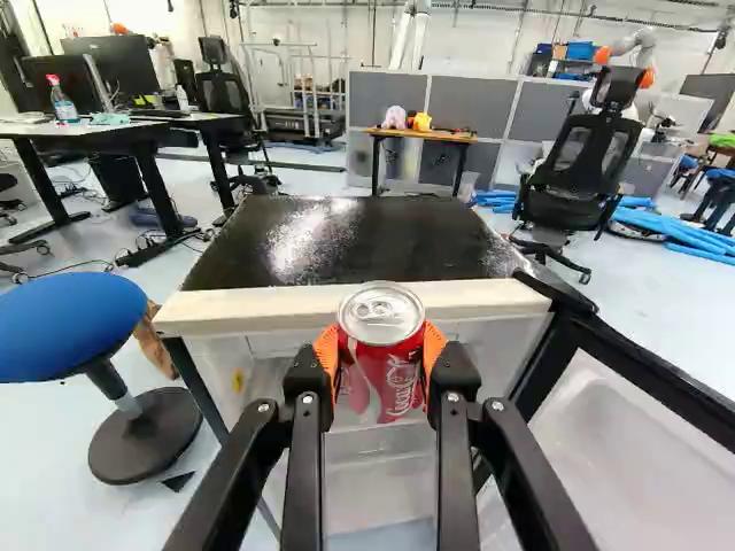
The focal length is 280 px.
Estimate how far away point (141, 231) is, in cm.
214.7
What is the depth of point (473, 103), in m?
2.616
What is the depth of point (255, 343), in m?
0.368
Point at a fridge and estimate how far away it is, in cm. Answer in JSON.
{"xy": [346, 246], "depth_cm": 40.9}
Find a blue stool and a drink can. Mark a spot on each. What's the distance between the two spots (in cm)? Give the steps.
Blue stool: at (69, 327), depth ≈ 51.3 cm
Drink can: at (385, 362), depth ≈ 16.7 cm
Difference in the image plane ≈ 60.0 cm
Depth difference = 51.3 − 16.7 = 34.6 cm
Straight-line distance = √(difference in the image plane² + depth difference²) = √(60.0² + 34.6²) = 69.3 cm
